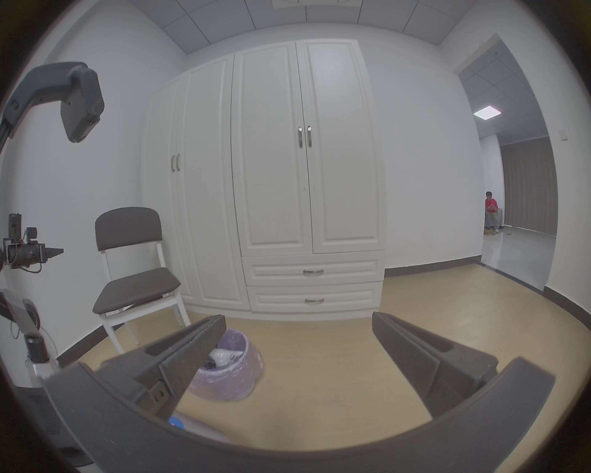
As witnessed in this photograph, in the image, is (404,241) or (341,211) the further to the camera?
(404,241)

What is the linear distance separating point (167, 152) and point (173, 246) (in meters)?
0.621

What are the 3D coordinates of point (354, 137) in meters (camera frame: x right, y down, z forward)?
(0.296, -0.499, 0.699)

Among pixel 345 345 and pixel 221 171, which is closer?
pixel 345 345

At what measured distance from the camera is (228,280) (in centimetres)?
91.2

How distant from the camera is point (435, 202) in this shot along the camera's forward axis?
1.199 meters

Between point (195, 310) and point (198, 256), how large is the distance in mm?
465

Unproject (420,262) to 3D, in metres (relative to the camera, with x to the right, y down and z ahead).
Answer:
(1.262, 0.260, 1.348)

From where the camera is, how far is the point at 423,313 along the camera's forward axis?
814 mm

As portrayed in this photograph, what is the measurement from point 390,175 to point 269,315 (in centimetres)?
145.2

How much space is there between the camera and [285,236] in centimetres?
82.8

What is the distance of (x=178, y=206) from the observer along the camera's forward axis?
2.785ft

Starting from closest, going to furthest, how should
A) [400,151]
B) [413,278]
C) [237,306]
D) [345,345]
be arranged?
[345,345] → [237,306] → [400,151] → [413,278]

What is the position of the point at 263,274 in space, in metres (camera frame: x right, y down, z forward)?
(-0.178, 0.211, 0.880)

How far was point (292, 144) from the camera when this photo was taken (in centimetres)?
73.4

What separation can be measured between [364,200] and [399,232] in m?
0.830

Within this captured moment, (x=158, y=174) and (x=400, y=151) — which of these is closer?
(x=158, y=174)

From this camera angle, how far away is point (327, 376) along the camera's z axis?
540 millimetres

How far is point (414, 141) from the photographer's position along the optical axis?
1108mm

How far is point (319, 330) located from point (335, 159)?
3.059 ft

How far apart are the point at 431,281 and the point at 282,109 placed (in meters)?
1.754

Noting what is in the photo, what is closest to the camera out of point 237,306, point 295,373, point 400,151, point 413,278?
point 295,373

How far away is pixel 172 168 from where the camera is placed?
0.806 meters
